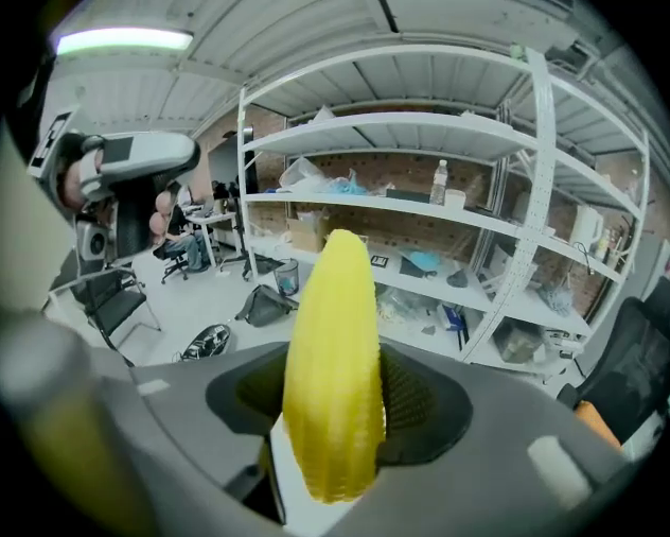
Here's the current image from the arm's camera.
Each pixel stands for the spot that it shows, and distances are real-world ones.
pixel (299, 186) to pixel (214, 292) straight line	1.54 m
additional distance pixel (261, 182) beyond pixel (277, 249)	0.66 m
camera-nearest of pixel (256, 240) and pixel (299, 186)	Pixel (299, 186)
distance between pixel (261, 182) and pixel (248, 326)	1.81 m
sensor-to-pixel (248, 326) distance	1.24 m
